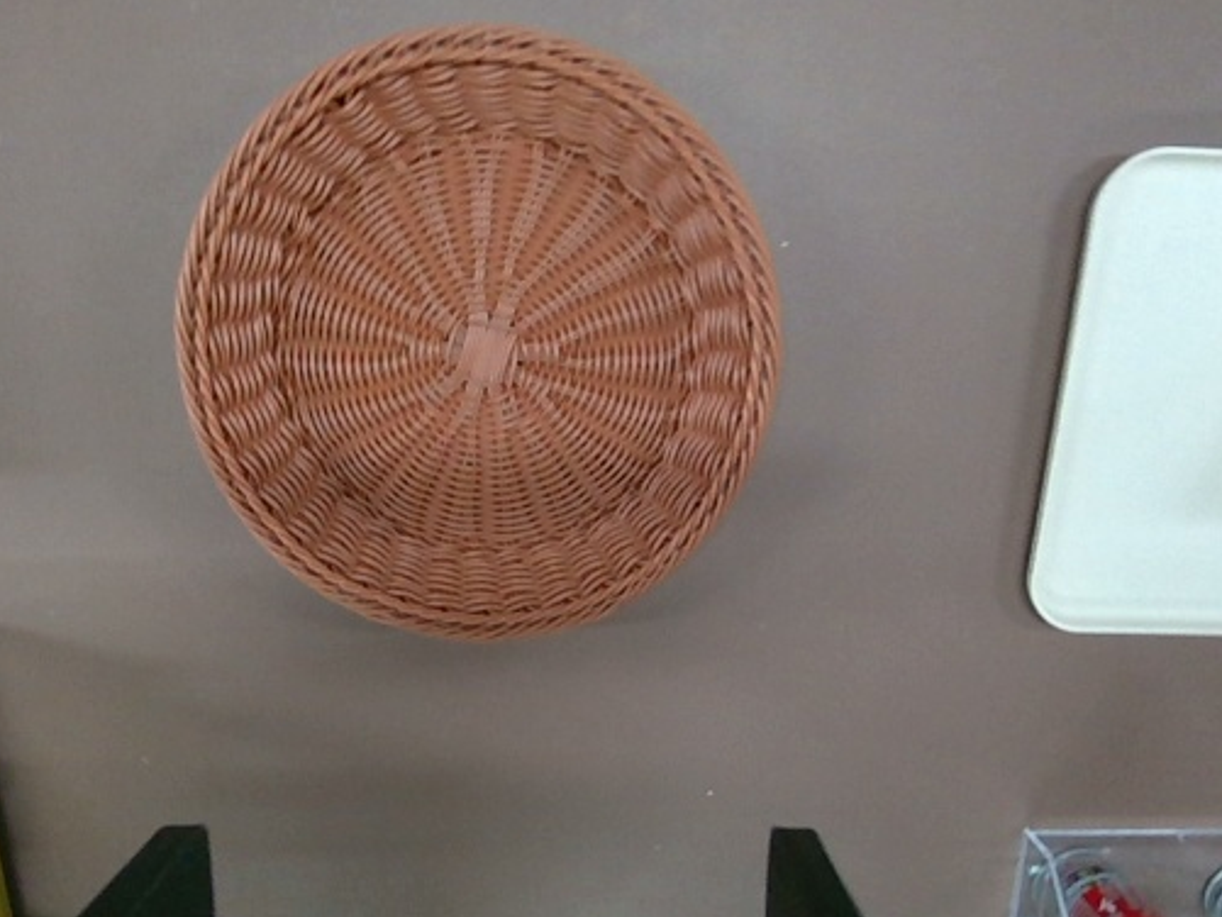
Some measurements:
* **the shallow reddish-brown wicker basket est. width:** 28.7 centimeters.
* **the shallow reddish-brown wicker basket camera distance:** 49.5 centimeters.
